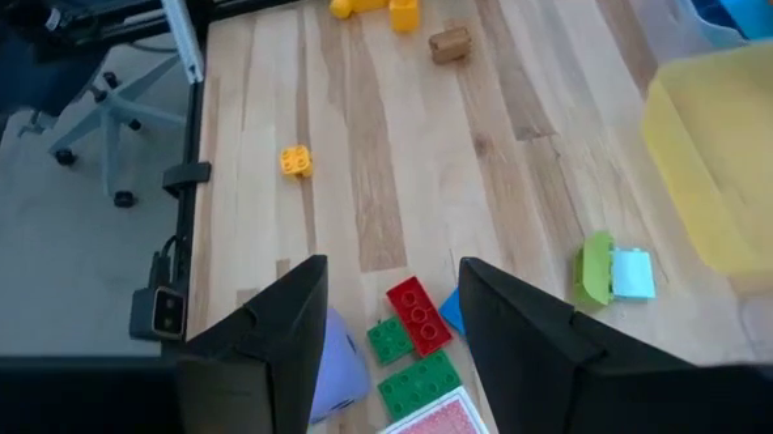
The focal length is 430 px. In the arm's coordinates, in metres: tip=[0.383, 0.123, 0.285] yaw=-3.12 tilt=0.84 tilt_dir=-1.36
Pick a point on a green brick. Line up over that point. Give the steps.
Green brick: at (425, 381)
Going straight down, the gripper lands at: (437, 368)
Offset right in the picture: about -0.010 m
Offset up in the picture: about -0.010 m
Picture right, in the arm's axes = (cos(yaw), sin(yaw)) = (cos(-3.12), sin(-3.12)) = (-1.000, -0.022)
Picture up, in the arm's axes = (-sin(yaw), cos(yaw)) = (0.022, -1.000)
Move = offset right * picture right + offset up * picture up = -0.010 * (-1.000, -0.022) + (-0.010) * (0.022, -1.000) = (0.010, 0.010) m
New position = tip + move = (0.383, 0.123) + (0.010, 0.010) = (0.393, 0.133) m
Distance to move = sqrt(0.010^2 + 0.010^2) = 0.014 m
Lined up to begin with (within 0.02 m)? 0.014 < 0.02, so yes
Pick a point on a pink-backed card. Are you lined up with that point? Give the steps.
Pink-backed card: at (454, 412)
Going straight down, the gripper lands at: (437, 368)
Offset right in the picture: about 0.010 m
Offset up in the picture: about -0.033 m
Picture right, in the arm's axes = (cos(yaw), sin(yaw)) = (cos(-3.12), sin(-3.12)) = (-1.000, -0.022)
Picture up, in the arm's axes = (-sin(yaw), cos(yaw)) = (0.022, -1.000)
Move = offset right * picture right + offset up * picture up = 0.010 * (-1.000, -0.022) + (-0.033) * (0.022, -1.000) = (-0.011, 0.033) m
New position = tip + move = (0.383, 0.123) + (-0.011, 0.033) = (0.372, 0.156) m
Distance to move = sqrt((-0.011)^2 + 0.033^2) = 0.035 m
Lined up (within 0.02 m)? 0.035 >= 0.02, so no
